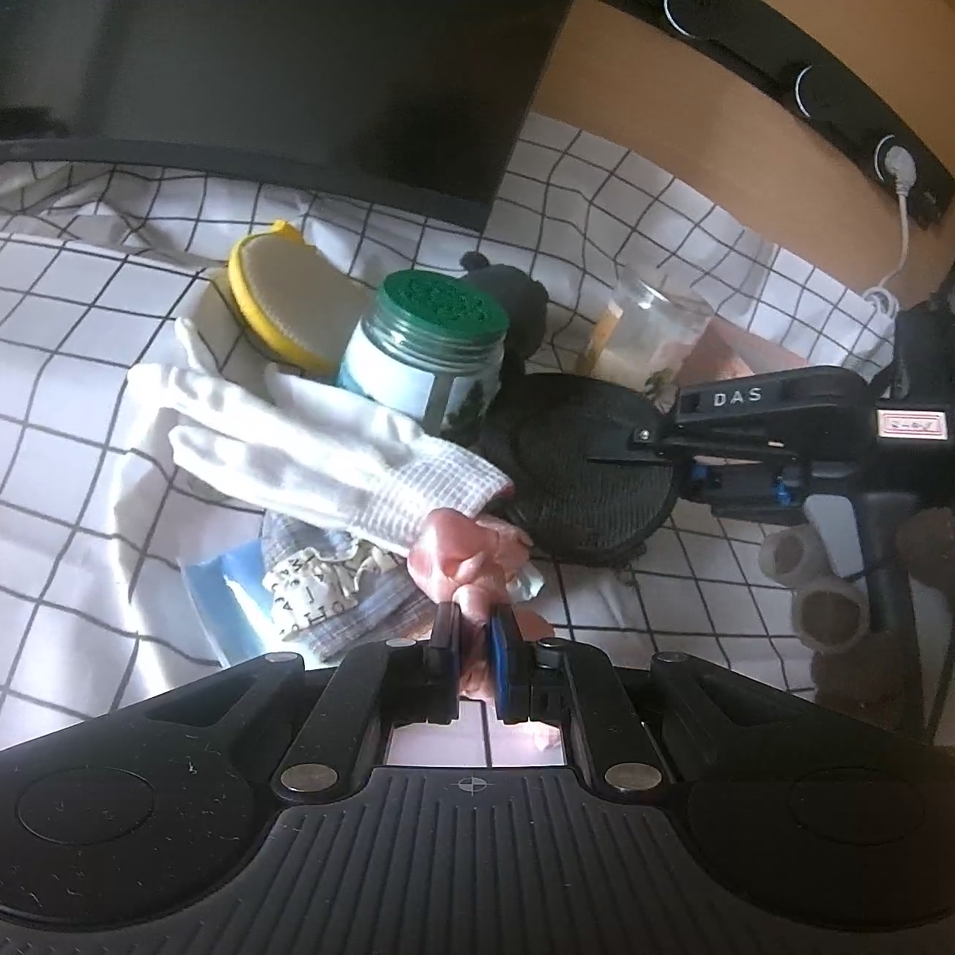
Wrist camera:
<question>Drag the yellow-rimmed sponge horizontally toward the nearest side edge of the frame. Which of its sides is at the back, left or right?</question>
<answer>Right.</answer>
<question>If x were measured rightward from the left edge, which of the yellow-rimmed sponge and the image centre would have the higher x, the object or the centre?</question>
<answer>The centre.</answer>
